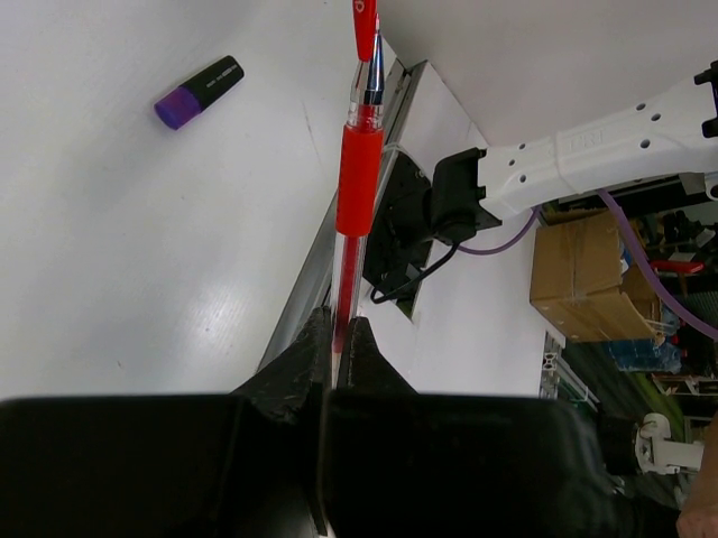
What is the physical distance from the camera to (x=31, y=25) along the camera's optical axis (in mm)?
318

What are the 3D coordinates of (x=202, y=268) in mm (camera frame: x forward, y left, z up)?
(383, 136, 4)

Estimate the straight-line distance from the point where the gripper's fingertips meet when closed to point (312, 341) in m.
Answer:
0.037

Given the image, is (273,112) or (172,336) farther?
(273,112)

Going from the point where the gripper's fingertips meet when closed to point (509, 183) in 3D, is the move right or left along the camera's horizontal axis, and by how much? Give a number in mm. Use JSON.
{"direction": "right", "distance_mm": 152}

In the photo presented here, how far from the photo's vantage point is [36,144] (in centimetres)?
30.8

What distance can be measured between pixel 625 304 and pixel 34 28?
83.5cm

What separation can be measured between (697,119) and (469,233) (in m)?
0.207

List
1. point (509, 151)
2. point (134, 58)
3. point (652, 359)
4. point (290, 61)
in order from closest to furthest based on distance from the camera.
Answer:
1. point (134, 58)
2. point (509, 151)
3. point (290, 61)
4. point (652, 359)

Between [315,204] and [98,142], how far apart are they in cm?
21.8

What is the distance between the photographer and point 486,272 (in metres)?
0.737

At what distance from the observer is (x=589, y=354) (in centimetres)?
343.0

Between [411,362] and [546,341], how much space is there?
43.1 cm

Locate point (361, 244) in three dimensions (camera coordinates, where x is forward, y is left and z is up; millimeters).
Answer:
(120, -1, 8)

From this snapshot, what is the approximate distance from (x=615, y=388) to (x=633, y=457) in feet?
10.908

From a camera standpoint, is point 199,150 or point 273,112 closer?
point 199,150

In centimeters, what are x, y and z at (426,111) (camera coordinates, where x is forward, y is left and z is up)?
(66.6, -10.3, 24.5)

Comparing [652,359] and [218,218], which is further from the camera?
[652,359]

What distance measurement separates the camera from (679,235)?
160.00 inches

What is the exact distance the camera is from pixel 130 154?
1.162ft

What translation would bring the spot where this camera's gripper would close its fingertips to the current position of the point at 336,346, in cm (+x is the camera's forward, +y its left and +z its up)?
(-2.1, 0.1, -0.5)

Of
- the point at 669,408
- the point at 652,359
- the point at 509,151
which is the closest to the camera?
the point at 509,151

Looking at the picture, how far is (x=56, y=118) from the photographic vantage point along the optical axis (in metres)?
0.320

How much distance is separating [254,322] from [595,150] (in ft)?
1.113

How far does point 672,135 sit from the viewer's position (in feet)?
1.099

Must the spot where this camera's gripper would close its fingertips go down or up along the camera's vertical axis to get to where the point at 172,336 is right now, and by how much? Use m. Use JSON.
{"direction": "down", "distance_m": 0.035}

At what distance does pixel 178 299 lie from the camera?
36.5 cm
